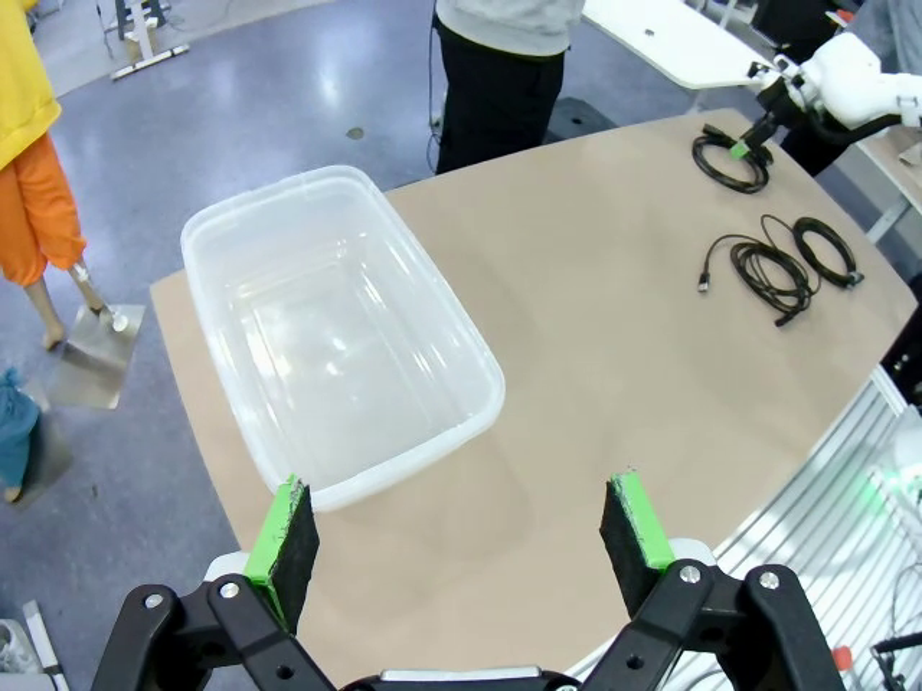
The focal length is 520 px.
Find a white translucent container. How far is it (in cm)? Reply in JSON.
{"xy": [360, 373], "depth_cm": 53.3}
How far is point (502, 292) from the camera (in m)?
0.620
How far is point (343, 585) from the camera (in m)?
0.434
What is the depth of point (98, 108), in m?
2.123
